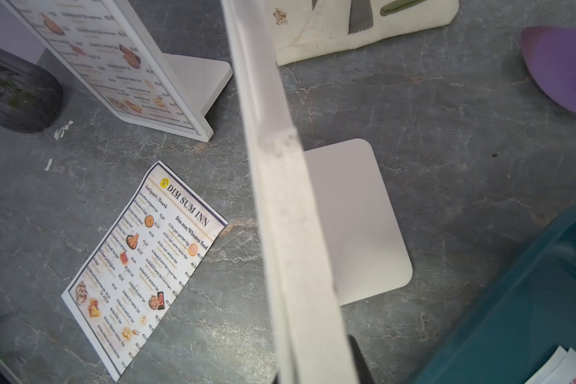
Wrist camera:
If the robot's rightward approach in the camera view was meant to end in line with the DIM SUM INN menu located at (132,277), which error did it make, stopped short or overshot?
overshot
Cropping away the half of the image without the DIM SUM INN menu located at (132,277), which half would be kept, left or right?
left
